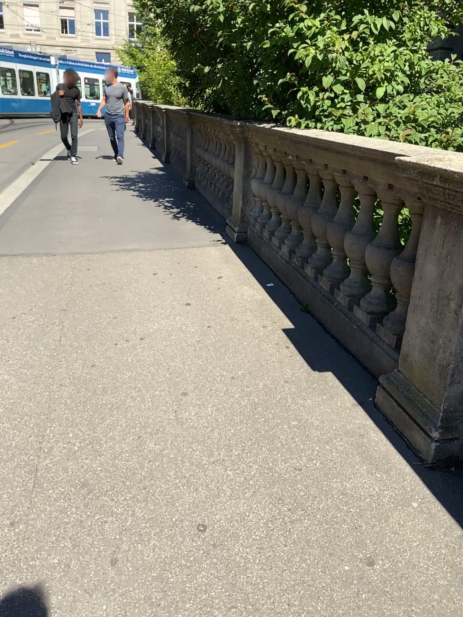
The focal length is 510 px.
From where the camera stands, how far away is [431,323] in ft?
6.32

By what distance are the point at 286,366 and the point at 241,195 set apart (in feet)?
8.22

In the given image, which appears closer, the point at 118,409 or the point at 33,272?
the point at 118,409

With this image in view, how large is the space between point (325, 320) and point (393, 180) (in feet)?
3.58

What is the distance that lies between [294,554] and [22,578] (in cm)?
79

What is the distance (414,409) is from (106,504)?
47.4 inches

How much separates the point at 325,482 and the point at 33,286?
2.63 metres

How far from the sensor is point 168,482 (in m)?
1.83

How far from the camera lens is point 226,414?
7.33ft

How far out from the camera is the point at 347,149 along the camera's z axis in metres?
2.46

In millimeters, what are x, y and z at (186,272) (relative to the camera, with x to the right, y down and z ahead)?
(-360, -264, 3953)

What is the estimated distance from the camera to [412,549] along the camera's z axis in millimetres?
1563

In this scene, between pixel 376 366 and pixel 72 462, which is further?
pixel 376 366

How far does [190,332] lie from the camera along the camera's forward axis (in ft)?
9.90

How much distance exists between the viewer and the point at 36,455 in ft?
6.44

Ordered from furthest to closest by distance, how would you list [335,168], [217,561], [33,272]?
[33,272] → [335,168] → [217,561]

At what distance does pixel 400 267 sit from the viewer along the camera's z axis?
7.77 ft

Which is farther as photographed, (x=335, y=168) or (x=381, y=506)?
(x=335, y=168)

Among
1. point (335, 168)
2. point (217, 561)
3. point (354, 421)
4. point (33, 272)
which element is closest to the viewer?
point (217, 561)

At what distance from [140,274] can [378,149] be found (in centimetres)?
216

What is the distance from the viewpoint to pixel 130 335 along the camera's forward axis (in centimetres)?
296

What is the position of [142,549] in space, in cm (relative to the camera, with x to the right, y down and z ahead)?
(-27, 74, 156)

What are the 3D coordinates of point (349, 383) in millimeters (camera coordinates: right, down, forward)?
(565, 369, 2477)
